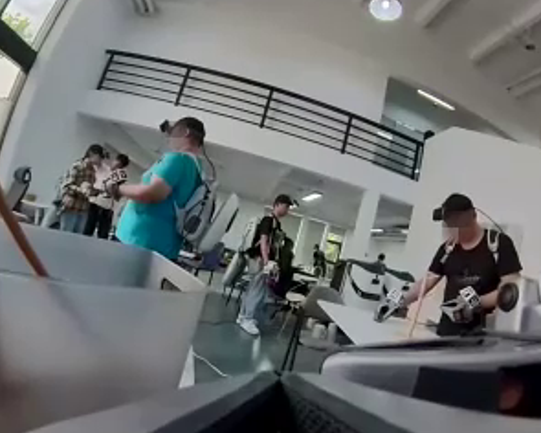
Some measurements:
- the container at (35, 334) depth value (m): 0.18
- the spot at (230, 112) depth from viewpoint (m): 4.83
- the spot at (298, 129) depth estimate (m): 4.99
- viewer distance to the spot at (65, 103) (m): 3.84
